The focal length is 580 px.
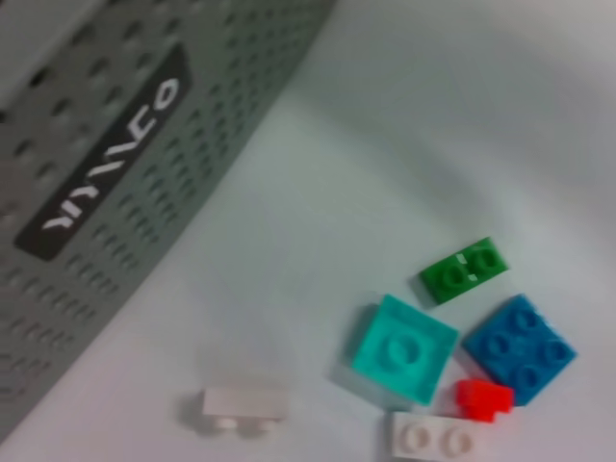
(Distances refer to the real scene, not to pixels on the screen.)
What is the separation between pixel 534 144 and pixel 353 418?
142 mm

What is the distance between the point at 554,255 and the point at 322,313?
0.101 m

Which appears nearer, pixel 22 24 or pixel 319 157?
pixel 22 24

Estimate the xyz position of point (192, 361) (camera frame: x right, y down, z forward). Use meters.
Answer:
(-0.041, 0.048, 0.221)

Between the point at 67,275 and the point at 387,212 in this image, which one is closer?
the point at 67,275

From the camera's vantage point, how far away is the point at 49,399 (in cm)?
21.2

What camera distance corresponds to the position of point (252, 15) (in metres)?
0.168

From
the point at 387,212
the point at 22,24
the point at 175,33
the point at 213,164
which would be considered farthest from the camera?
the point at 387,212

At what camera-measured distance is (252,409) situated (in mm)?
206

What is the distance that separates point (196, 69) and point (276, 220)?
9.6 centimetres

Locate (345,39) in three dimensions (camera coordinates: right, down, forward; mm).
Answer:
(20, -88, 267)

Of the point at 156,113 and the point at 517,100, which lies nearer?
the point at 156,113

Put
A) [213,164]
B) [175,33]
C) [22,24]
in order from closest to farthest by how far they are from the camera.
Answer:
[22,24] → [175,33] → [213,164]

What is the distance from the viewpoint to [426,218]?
246 mm

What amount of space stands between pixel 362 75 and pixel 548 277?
117 millimetres

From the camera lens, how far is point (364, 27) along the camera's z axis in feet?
0.886

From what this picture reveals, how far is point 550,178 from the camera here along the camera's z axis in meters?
0.257

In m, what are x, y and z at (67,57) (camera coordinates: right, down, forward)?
(-0.039, -0.030, 0.100)

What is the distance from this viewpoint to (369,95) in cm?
25.9

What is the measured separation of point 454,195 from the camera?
0.819 feet

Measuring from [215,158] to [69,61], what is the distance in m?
0.101

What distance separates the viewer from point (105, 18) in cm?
10.3

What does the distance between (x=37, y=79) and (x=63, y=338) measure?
101mm
